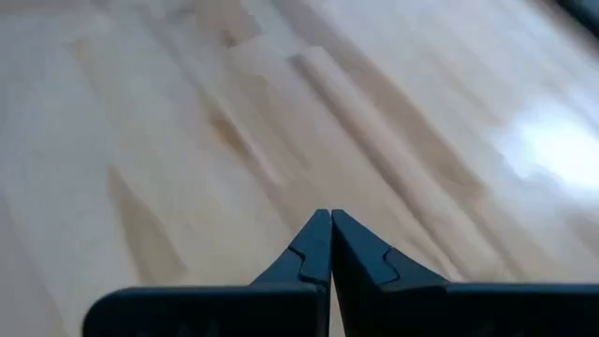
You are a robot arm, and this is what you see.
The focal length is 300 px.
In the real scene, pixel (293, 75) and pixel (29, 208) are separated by 9.6 inches, point to point.
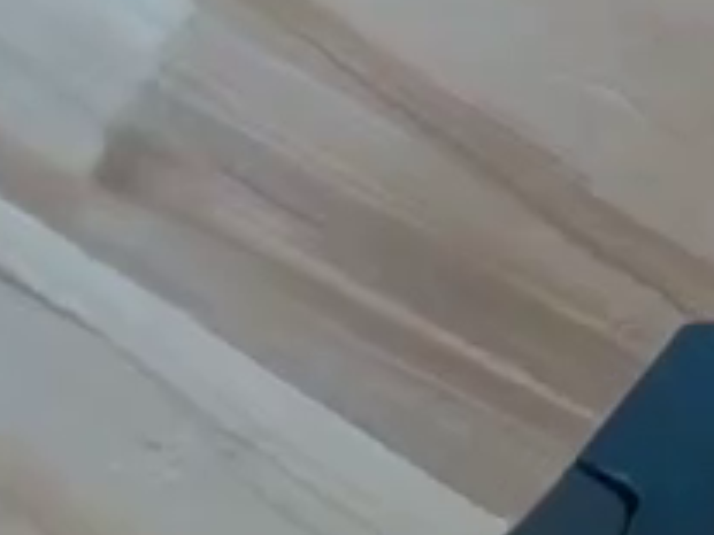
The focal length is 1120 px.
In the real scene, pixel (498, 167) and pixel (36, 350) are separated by 3.2 inches, point to point.
